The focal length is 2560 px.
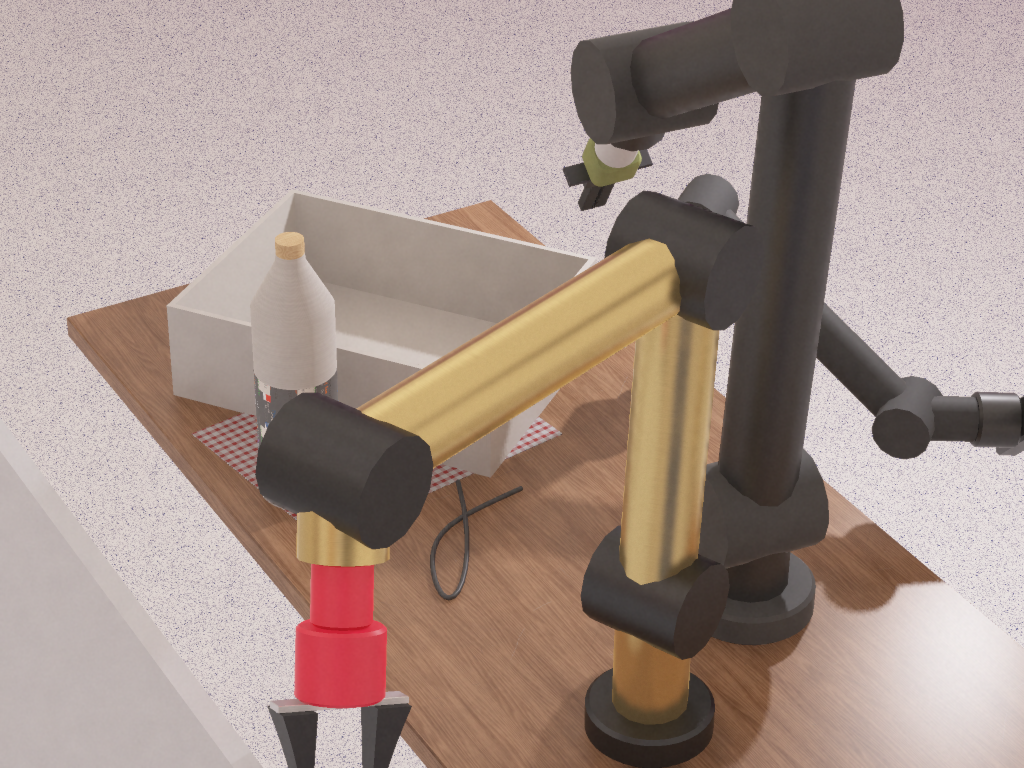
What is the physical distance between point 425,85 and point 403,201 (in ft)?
1.57

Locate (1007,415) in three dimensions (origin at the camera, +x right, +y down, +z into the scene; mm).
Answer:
(522, 33, 2695)

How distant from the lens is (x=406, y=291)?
3.10m

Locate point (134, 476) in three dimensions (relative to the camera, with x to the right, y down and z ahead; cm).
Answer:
(-58.5, 14.3, 395.9)

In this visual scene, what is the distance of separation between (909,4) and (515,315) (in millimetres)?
3532

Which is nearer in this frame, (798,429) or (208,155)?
(798,429)

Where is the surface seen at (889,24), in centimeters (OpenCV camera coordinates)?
(32.3, -30.8, 218.7)

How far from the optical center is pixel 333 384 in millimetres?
2697

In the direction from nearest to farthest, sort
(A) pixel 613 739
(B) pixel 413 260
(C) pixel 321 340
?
(A) pixel 613 739, (C) pixel 321 340, (B) pixel 413 260

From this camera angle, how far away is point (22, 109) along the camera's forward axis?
16.404ft

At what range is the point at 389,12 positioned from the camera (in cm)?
538.8

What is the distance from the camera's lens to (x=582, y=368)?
2.10m

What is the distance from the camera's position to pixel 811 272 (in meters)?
2.33

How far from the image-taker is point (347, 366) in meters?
2.81

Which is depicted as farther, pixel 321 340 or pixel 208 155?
pixel 208 155

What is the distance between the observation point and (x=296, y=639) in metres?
2.01

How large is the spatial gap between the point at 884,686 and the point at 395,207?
91.67 inches

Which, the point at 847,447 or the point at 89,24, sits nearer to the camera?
the point at 847,447

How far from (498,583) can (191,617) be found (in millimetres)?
1119

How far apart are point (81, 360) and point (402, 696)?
230.7 centimetres

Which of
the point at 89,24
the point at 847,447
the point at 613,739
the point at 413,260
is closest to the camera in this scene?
the point at 613,739

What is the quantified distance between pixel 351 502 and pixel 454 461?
87.4cm

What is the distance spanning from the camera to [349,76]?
513.2 cm
